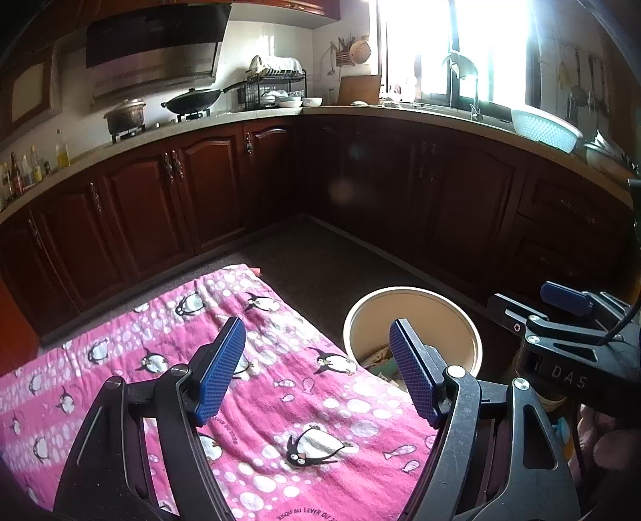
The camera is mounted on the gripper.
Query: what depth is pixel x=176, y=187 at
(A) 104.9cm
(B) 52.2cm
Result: A
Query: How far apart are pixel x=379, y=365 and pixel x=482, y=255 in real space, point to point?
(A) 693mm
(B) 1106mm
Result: A
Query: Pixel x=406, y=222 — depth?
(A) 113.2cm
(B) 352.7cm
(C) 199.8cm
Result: A
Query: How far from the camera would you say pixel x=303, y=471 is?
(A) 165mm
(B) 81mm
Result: A
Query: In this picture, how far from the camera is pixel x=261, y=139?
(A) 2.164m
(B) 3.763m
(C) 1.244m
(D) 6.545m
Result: C
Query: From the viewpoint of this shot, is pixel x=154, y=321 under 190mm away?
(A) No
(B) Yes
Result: A
